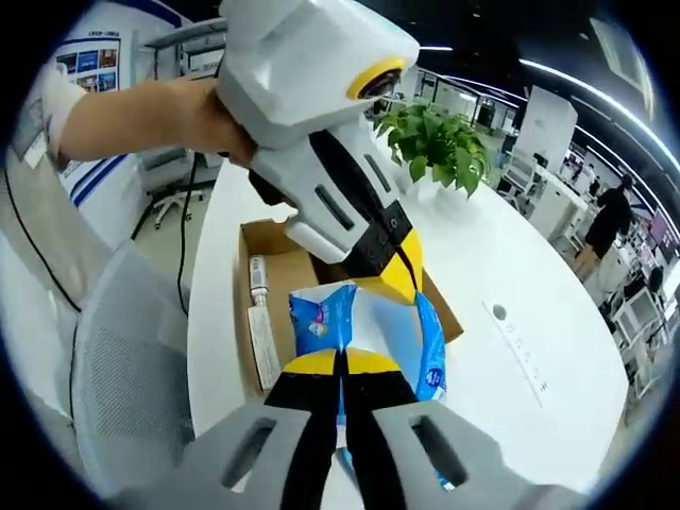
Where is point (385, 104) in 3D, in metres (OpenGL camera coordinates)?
(1.149, 3.791, -4.810)

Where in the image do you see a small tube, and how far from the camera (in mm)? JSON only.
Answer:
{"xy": [255, 278], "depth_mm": 363}

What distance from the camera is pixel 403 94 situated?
5.032 m

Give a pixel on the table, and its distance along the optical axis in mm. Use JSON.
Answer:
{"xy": [510, 340], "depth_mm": 334}

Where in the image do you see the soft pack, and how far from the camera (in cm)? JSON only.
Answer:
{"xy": [356, 319], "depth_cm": 13.8}

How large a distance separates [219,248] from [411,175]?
504 millimetres

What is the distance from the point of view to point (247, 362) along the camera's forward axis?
0.284 m

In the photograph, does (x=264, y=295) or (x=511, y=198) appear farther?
(x=511, y=198)

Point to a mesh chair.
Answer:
(128, 393)

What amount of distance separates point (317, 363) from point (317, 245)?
0.181 feet

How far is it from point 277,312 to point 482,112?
255.85 inches

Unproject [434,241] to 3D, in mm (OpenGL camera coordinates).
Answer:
(238, 24, -536)

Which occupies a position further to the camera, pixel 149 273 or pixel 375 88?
pixel 149 273

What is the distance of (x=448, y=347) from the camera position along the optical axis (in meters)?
0.330

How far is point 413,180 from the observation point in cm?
54.7

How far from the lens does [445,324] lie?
332mm

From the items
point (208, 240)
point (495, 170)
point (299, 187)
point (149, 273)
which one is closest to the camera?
point (299, 187)

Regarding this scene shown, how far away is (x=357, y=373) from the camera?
8.1 cm

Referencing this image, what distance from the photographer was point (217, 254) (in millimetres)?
433

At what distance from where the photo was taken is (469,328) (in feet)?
1.174

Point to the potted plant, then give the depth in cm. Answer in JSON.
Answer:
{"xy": [436, 138], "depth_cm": 50.6}

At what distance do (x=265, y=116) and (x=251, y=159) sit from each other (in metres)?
0.027

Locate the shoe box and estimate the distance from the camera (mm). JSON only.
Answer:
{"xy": [266, 308], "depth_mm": 289}
